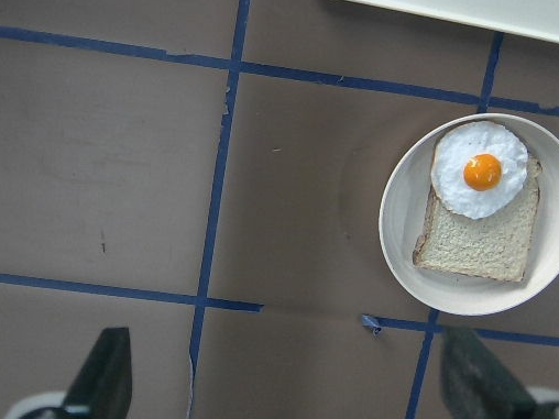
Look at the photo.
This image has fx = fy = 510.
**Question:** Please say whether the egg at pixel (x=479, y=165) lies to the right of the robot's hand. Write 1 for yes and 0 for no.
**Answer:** 1

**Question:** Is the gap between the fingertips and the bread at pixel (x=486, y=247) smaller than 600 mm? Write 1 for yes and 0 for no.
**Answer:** 1

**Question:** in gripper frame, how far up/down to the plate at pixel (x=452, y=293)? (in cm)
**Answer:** The TCP, moving up or down in the end effector's frame to center on the plate at pixel (x=452, y=293), needs to go 11.6 cm down.

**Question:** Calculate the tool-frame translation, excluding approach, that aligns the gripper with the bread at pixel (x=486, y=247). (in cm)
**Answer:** Move 22.6 cm to the right and 6.7 cm down.

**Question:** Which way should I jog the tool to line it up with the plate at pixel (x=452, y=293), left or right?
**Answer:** For the plate at pixel (x=452, y=293), it's right.

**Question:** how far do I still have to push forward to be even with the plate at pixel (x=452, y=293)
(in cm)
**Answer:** 33.9 cm ahead.

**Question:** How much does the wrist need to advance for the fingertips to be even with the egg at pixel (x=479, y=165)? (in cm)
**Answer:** The egg at pixel (x=479, y=165) is 30.8 cm ahead.

